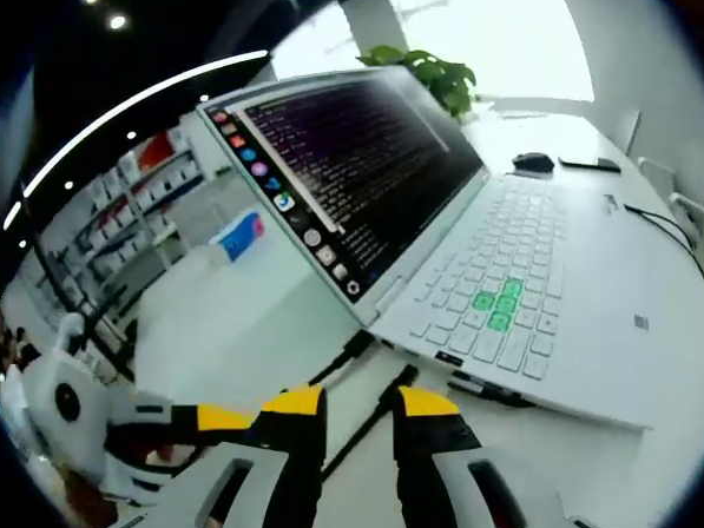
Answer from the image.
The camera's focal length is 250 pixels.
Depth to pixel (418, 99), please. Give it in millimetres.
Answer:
304 mm
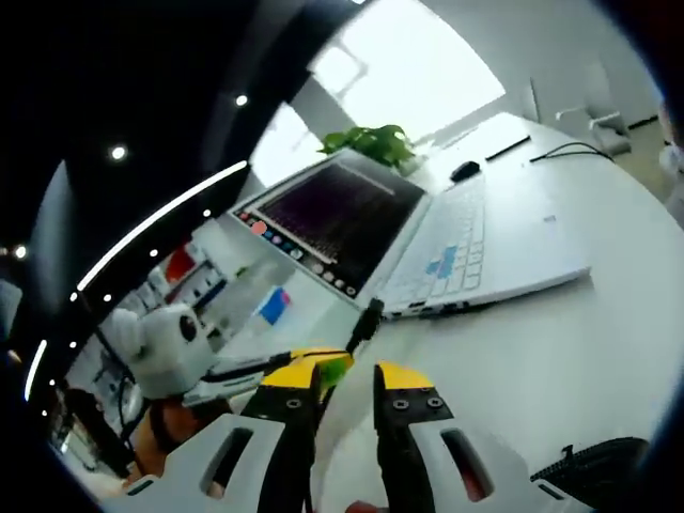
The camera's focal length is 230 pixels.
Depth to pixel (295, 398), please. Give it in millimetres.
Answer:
70 mm
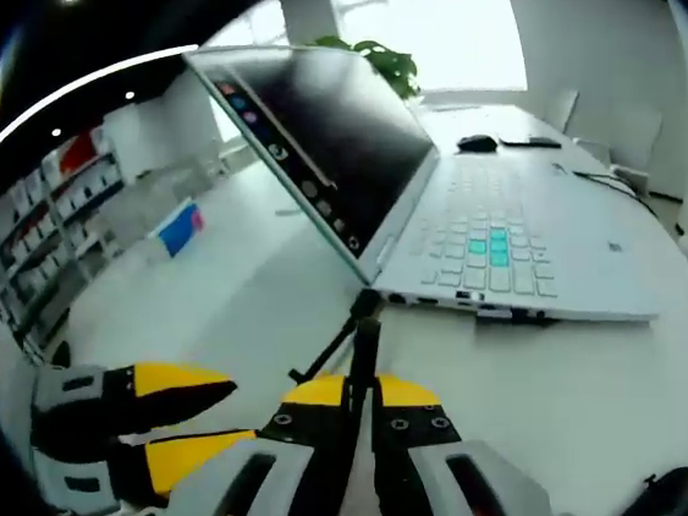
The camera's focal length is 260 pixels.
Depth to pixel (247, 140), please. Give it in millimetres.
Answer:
152 mm
